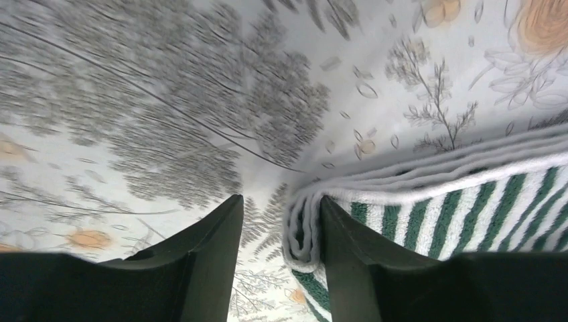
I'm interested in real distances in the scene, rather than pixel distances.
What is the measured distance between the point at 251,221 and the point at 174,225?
4.4 cm

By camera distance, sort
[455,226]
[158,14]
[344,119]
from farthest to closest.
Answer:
[455,226] > [344,119] > [158,14]

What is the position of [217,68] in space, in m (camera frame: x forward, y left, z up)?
(0.107, 0.025, 0.036)

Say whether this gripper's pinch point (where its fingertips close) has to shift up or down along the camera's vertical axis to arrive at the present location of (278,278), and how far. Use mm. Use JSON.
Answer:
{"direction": "down", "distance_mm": 68}

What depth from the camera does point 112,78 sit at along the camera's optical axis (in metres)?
0.105

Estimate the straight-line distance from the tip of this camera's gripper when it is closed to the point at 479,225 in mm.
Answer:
115

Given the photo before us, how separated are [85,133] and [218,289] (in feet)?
0.276

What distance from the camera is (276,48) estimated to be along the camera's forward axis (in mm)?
105

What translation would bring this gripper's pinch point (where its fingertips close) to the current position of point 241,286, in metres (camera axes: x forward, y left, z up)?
(0.073, 0.031, -0.075)

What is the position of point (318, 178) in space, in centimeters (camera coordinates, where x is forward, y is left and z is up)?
(15.4, -1.8, -0.8)

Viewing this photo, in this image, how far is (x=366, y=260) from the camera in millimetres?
70

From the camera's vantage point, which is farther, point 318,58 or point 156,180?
point 156,180

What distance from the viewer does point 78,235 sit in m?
0.159

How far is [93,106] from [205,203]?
2.77 inches

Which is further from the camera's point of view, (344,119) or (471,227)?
(471,227)

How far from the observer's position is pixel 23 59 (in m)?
0.097

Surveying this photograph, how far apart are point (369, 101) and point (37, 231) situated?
7.21 inches

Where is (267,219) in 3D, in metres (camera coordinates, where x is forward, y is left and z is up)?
(0.172, 0.011, -0.033)

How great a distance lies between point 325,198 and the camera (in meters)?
0.138

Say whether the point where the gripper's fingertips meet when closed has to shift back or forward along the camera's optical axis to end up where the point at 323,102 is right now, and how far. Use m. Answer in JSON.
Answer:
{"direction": "back", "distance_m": 0.025}

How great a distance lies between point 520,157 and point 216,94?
14.5 cm

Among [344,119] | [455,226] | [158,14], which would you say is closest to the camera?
[158,14]

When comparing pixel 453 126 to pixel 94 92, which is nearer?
pixel 94 92

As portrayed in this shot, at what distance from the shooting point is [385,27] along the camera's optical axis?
4.16 inches

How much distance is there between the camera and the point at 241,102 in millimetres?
119

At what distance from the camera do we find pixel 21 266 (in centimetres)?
3.3
